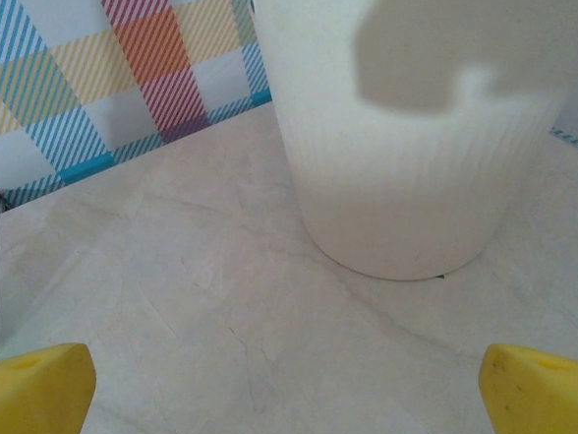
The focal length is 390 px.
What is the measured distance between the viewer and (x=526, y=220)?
423 mm

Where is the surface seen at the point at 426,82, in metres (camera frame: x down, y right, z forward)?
(-0.075, 0.076, 0.216)

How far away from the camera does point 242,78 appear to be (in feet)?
2.18

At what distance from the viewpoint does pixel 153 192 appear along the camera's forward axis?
0.53m

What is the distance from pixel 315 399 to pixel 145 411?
0.493 feet

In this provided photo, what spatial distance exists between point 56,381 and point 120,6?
564 millimetres

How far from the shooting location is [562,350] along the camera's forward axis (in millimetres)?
329

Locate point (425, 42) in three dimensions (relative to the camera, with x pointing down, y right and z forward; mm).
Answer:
(-89, 70, 198)

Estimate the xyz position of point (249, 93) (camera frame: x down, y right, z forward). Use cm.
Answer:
(-21.9, -7.1, 68.9)

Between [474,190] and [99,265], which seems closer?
[474,190]

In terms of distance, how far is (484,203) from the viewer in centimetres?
29.7

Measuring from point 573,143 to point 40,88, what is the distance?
2.376 feet

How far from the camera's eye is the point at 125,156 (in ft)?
2.14

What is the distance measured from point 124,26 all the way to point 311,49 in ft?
1.35

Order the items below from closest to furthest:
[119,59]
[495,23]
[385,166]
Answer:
1. [495,23]
2. [385,166]
3. [119,59]

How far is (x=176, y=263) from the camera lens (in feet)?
1.45

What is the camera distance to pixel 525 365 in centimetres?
7.8

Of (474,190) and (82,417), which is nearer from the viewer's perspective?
(82,417)

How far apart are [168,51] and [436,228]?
474mm

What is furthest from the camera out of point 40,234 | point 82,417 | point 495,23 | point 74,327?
point 40,234

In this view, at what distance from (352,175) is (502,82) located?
120 millimetres

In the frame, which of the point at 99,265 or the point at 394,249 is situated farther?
the point at 99,265

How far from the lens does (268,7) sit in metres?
0.24
